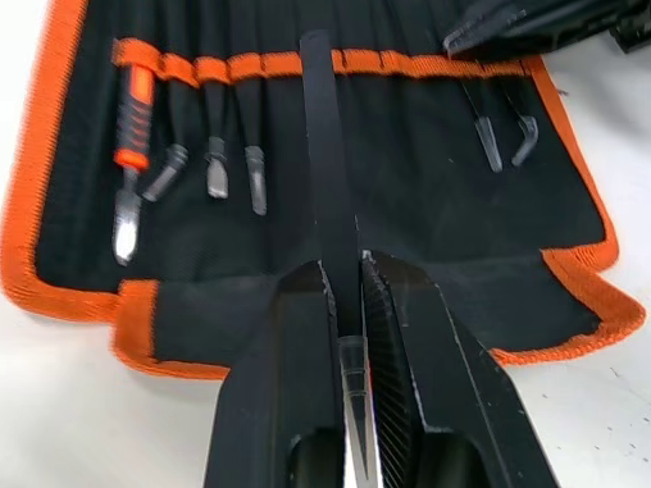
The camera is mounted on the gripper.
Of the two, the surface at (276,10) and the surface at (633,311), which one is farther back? The surface at (276,10)
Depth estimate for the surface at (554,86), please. 22.3 centimetres
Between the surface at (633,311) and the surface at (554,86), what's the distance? 11.1 centimetres
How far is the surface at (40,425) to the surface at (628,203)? 22.3 centimetres
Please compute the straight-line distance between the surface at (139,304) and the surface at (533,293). 13.4 centimetres
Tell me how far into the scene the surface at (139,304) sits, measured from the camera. 16.6 centimetres
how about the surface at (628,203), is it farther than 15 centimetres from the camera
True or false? True
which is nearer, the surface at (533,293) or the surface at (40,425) The surface at (40,425)
